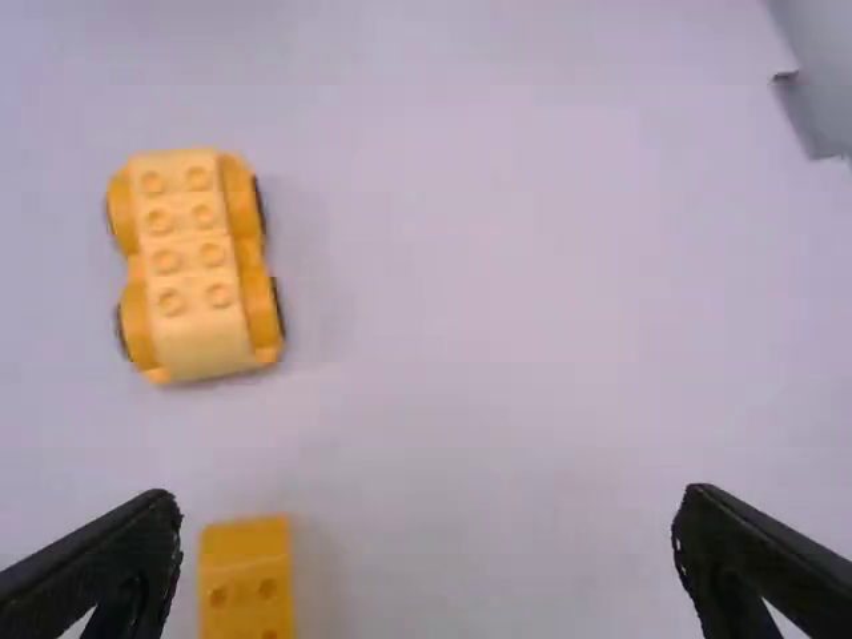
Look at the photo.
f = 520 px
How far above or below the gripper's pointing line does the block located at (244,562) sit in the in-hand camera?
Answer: Down: 8.2 cm.
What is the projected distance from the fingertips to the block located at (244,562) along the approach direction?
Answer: 5.8 cm.
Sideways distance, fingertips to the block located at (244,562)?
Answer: Left: 6.6 cm.
